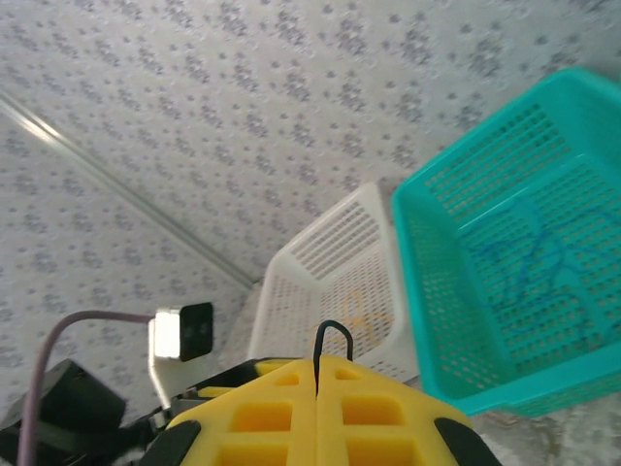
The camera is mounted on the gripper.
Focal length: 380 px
Query: Now determine: point (x=538, y=257) or point (x=551, y=444), which is farther from the camera?
Result: point (x=538, y=257)
Query: the depth at point (x=16, y=337) (millimetres)?
Result: 702mm
Query: What's the depth of point (x=288, y=204) in this frame (millimetres)?
Result: 791mm
Query: Say which is more distant from the camera: point (x=496, y=281) or point (x=199, y=53).
Result: point (x=199, y=53)
Query: Estimate the camera's range to point (x=171, y=83). I need it in millimetres.
Result: 655mm
